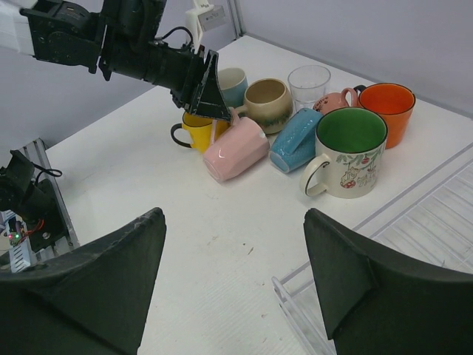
the dish rack at 429,228 offset left or right (inches)	11 to the right
the blue mug at 293,149 L/R	right
L/R of the green-lined mug at 350,133 w.r.t. gripper	right
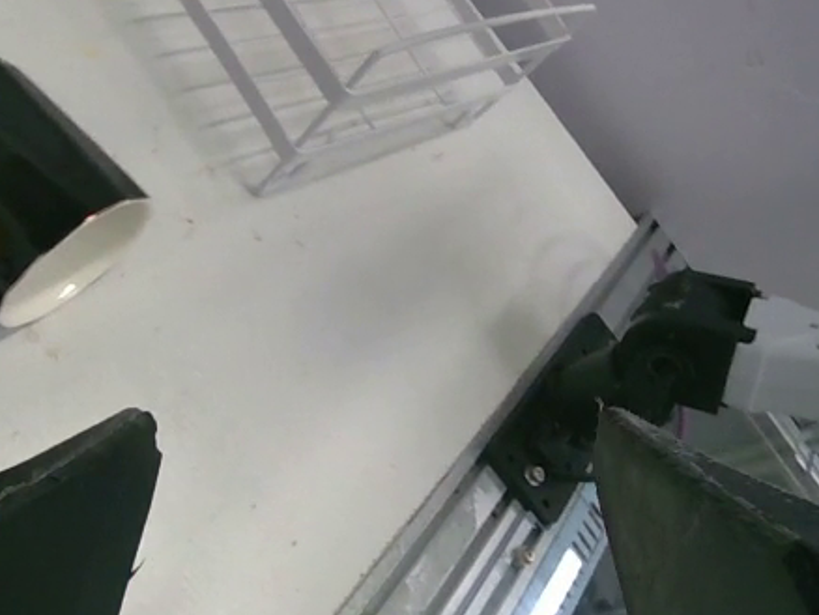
the black mug at 25,204 offset left or right (inches)	5 to the left
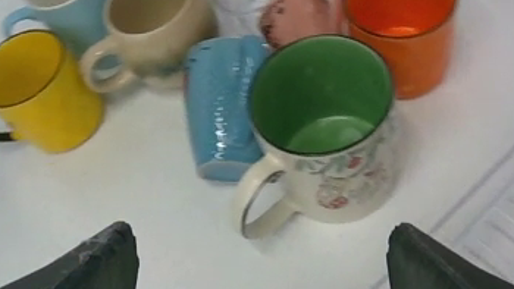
the floral mug at 322,96 offset left or right (inches)	2 to the right
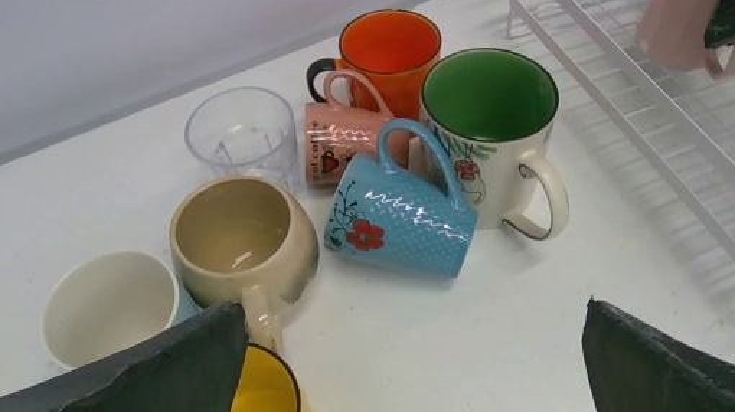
the cream mug at 244,241 offset left or right (inches)	5 to the left
